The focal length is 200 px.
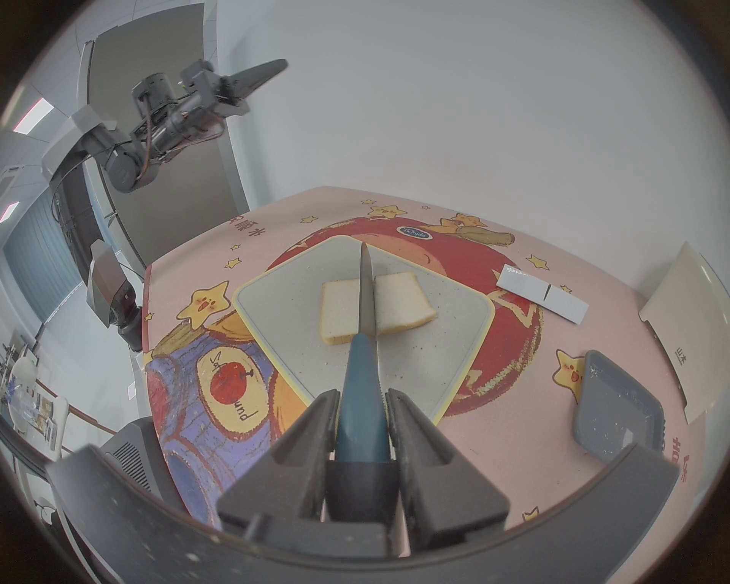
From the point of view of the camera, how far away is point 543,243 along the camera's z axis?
1.027 ft

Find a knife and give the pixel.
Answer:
(365,299)

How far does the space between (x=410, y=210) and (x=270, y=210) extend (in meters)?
0.365

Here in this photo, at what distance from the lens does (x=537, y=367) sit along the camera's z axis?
141 mm

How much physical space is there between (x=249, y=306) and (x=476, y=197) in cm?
47.1

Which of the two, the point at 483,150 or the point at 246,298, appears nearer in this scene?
the point at 246,298

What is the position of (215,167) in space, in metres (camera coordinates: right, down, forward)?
(-0.600, -0.500, 0.592)

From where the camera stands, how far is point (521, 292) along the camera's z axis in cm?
20.1

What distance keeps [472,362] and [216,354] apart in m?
0.248

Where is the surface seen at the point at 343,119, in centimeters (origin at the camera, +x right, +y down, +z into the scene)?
(-5.8, -49.0, 45.0)

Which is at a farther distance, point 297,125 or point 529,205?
point 297,125

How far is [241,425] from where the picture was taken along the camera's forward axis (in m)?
0.121

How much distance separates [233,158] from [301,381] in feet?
4.736

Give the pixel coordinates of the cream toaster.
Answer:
(696, 332)

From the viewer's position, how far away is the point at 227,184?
26.07 inches

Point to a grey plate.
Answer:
(616,408)

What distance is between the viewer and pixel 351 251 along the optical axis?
0.291m

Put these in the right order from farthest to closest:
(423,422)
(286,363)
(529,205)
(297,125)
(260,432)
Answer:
1. (297,125)
2. (529,205)
3. (286,363)
4. (260,432)
5. (423,422)

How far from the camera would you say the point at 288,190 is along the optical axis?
796mm

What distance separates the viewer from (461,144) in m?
0.328

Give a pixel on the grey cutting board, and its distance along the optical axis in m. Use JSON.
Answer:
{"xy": [289, 311], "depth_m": 0.206}
